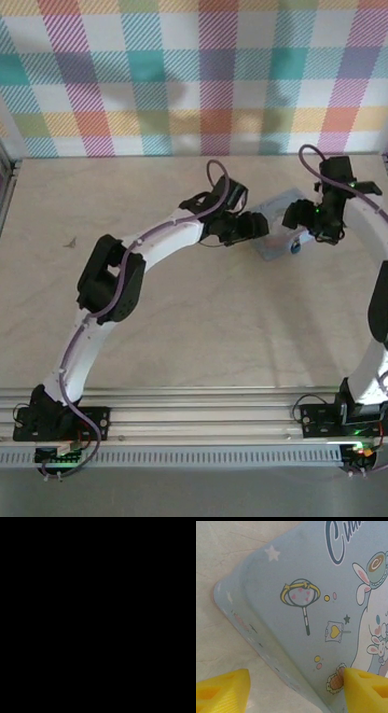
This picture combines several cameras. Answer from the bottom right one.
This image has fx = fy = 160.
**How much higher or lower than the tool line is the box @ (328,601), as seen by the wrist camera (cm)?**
up by 4.5 cm

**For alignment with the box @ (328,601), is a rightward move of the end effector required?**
yes

